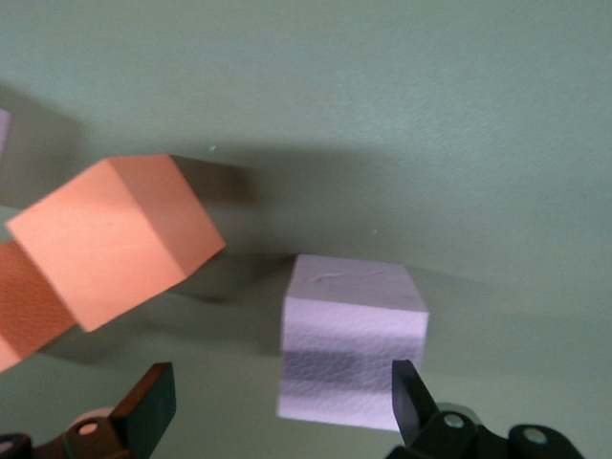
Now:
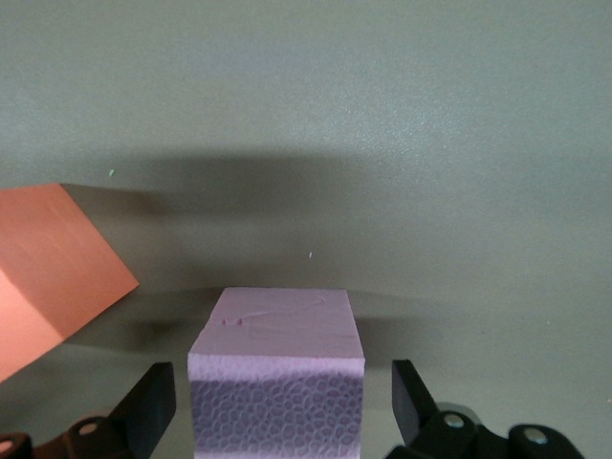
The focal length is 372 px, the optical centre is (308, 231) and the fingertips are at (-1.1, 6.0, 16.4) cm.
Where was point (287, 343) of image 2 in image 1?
[362, 297]
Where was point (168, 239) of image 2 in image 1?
[253, 209]
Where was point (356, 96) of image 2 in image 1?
[428, 96]
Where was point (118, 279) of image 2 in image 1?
[213, 238]
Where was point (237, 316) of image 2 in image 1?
[316, 275]
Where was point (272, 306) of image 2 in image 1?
[343, 270]
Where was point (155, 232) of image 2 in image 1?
[243, 202]
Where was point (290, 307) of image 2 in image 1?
[358, 273]
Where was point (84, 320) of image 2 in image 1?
[195, 266]
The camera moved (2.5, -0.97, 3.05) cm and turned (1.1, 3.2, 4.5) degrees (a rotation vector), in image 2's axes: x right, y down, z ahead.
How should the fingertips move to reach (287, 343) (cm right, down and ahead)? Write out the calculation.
Same point in image 1: (362, 297)
Lens distortion: small
Corrected for the turn = (362, 297) rotated by (-1.1, -3.2, -4.5) degrees = (346, 300)
Parallax in x = 346 - 287 = 59 px
Pixels from centre = 346 - 308 = 38 px
Depth = (focal length * move right - pixels from centre * move ahead) / parallax = (372 * 2.5 - 38 * 3.05) / 59 = (930 - 115.9) / 59 = 814.1 / 59 = 13.8 cm
Right of the camera = (x - centre x) * depth / focal length = (287 - 308) * 13.8 / 372 = -0.8 cm
Down from the camera = (y - centre y) * depth / focal length = (343 - 231) * 13.8 / 372 = 4.2 cm
From the fingertips = (right, down, depth) - fingertips = (-0.8, 4.2, 13.8) - (-1.1, 6.0, 16.4) = (0.3, -1.8, -2.6) cm
Between the fingers? no
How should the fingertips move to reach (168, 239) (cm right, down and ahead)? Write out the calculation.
Same point in image 1: (253, 209)
Lens distortion: small
Corrected for the turn = (253, 209) rotated by (-1.1, -3.2, -4.5) degrees = (230, 221)
Parallax in x = 230 - 168 = 62 px
Pixels from centre = 230 - 308 = -78 px
Depth = (focal length * move right - pixels from centre * move ahead) / parallax = (372 * 2.5 - (-78) * 3.05) / 62 = (930 - (-237.9)) / 62 = 1167.9 / 62 = 18.8 cm
Right of the camera = (x - centre x) * depth / focal length = (168 - 308) * 18.8 / 372 = -7.1 cm
Down from the camera = (y - centre y) * depth / focal length = (239 - 231) * 18.8 / 372 = 0.4 cm
From the fingertips = (right, down, depth) - fingertips = (-7.1, 0.4, 18.8) - (-1.1, 6.0, 16.4) = (-6.0, -5.6, 2.4) cm
Between the fingers? no
